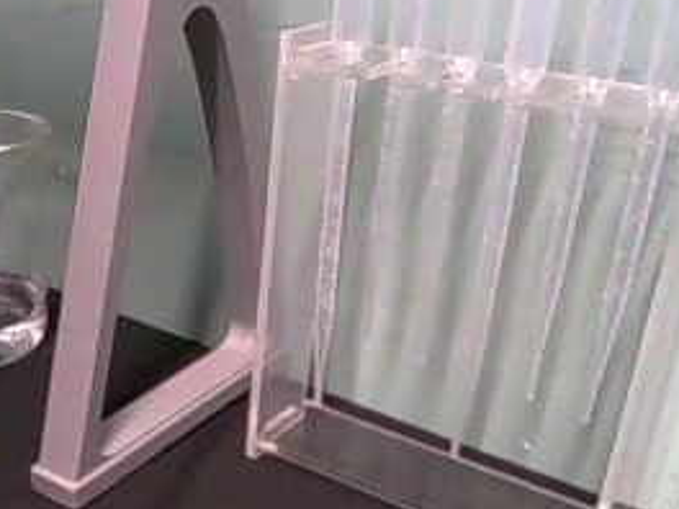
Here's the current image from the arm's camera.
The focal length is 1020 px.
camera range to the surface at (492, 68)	37.7 cm
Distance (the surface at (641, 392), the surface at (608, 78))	11.8 cm
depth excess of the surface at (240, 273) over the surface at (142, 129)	11.8 cm
